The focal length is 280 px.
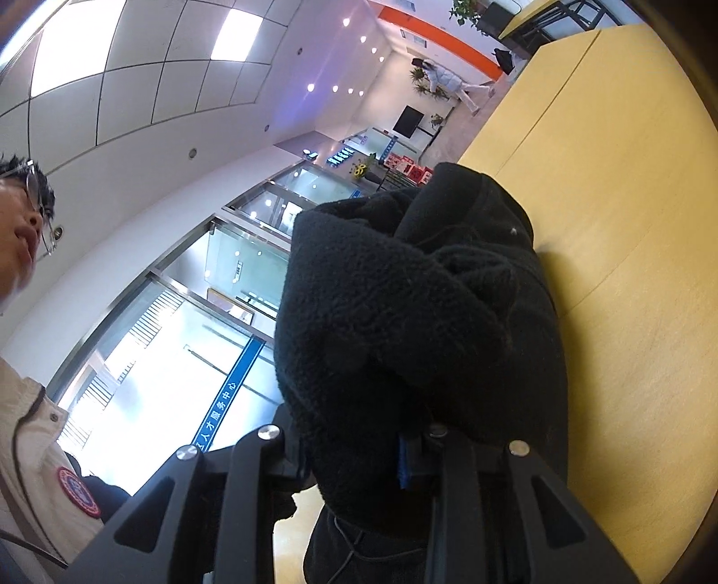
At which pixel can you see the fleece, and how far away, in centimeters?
(418, 315), 7.5 centimeters

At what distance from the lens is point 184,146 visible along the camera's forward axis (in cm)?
217.2

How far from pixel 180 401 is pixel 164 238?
148.8 centimetres

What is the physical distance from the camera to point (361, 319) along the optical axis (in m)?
0.07

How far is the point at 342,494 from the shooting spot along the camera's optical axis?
3.06 inches

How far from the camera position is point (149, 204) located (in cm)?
216.4

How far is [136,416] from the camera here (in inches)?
53.95

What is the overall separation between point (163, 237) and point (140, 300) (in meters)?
0.65

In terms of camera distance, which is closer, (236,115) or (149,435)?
(149,435)

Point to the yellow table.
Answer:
(628, 225)

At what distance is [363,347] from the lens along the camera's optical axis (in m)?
0.08

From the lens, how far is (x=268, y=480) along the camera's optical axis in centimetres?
6.5

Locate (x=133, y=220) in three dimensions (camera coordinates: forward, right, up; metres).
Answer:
(2.007, -2.089, 0.837)

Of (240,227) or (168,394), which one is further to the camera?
(240,227)

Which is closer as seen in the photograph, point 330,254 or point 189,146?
point 330,254

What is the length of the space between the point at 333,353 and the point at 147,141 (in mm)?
2794

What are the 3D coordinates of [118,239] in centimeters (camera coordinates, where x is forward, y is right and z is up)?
(183.1, -210.8, 61.8)

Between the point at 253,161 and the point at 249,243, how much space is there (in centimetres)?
160.4

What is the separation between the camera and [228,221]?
2.61 meters
